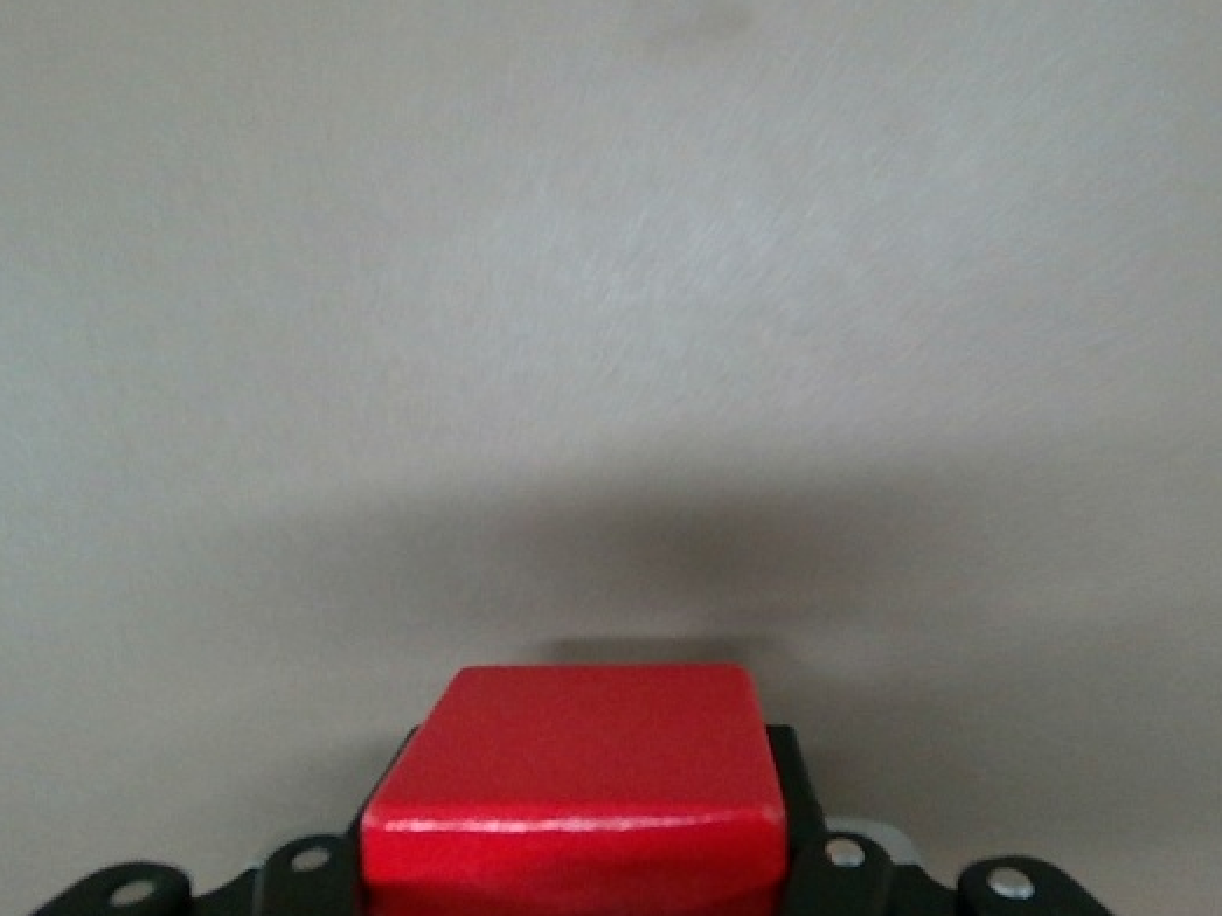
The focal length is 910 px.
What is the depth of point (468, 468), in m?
0.190
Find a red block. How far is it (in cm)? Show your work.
Pixel: (573, 823)
Endpoints: (363, 823), (783, 823)
Size in the image = 783 - 363 = 420 px
Actual size ≈ 5.2 cm
Distance = focal length * actual size / size in the image = 910 * 5.2 / 420 = 11.3 cm
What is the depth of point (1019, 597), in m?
0.186
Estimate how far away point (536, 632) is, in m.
0.190
